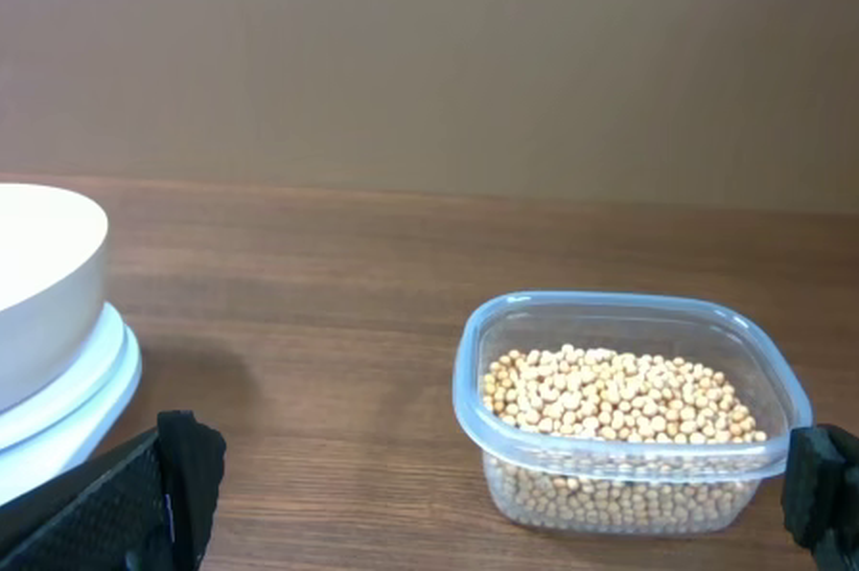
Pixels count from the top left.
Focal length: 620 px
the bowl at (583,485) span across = 15.8 cm.
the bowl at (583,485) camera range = 26.3 cm.
